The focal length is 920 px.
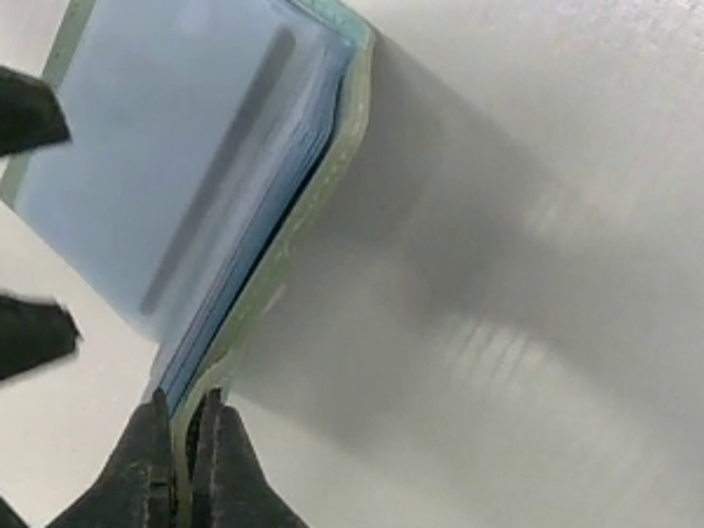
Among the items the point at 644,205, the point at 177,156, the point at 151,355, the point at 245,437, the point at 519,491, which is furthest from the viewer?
the point at 151,355

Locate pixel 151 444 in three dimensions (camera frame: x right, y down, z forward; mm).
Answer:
(-27, 24, 121)

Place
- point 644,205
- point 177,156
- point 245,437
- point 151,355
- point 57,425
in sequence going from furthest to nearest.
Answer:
1. point 57,425
2. point 151,355
3. point 177,156
4. point 644,205
5. point 245,437

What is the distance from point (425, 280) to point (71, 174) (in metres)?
0.103

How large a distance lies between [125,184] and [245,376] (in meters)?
0.059

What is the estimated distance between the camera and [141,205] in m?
0.235

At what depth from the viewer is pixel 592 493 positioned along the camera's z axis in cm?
19.8

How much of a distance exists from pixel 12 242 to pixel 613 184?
0.588 feet

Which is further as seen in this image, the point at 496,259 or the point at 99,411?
the point at 99,411

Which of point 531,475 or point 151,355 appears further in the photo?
point 151,355

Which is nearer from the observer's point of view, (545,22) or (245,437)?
(245,437)

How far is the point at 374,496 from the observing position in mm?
224

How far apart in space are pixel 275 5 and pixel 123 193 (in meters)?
0.064

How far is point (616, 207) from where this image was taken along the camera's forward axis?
0.188m

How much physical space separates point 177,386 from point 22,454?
0.546 ft

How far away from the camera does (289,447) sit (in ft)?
0.770

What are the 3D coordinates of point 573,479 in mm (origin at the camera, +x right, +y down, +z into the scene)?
(46, 46, 200)

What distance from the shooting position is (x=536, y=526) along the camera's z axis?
0.205 metres

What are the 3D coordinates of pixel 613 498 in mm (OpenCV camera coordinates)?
(53, 49, 196)

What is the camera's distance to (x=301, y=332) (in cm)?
22.8

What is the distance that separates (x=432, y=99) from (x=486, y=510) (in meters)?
0.092

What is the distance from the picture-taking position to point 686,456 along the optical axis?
0.617 ft

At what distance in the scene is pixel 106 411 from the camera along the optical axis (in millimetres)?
266
